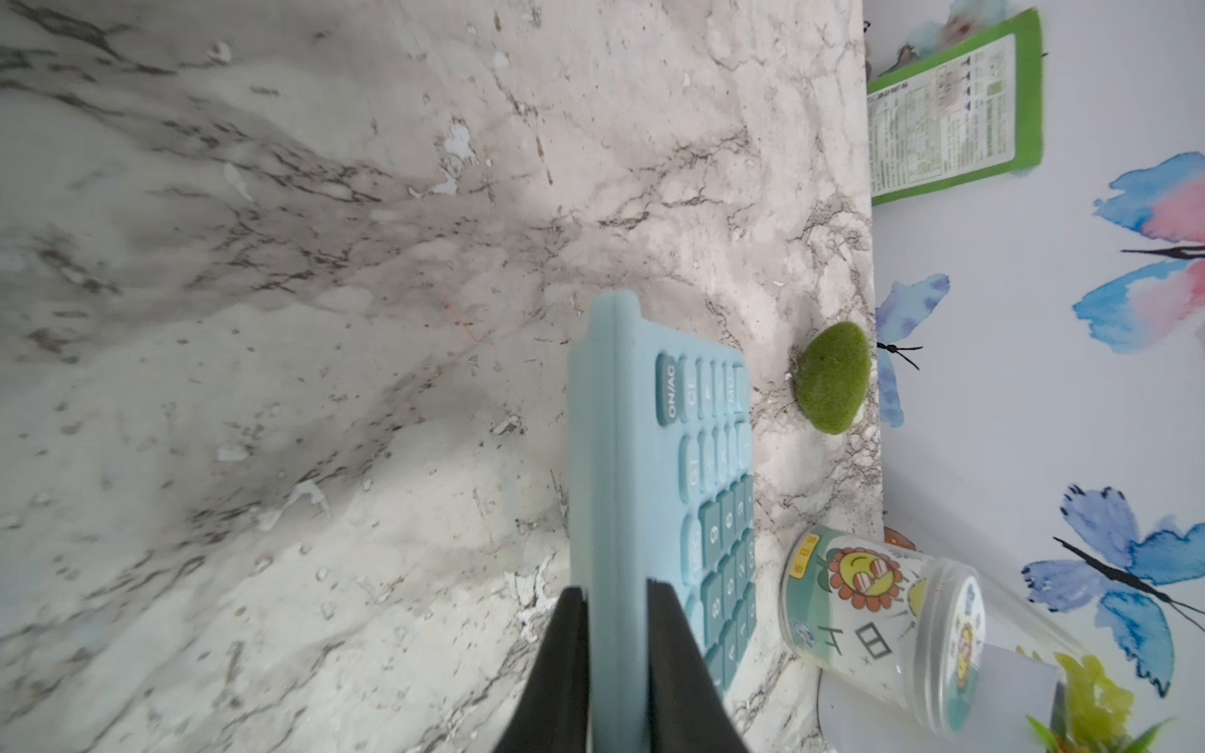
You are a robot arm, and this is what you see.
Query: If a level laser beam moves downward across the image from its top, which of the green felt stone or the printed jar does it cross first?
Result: The green felt stone.
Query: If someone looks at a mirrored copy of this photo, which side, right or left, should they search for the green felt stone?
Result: Left.
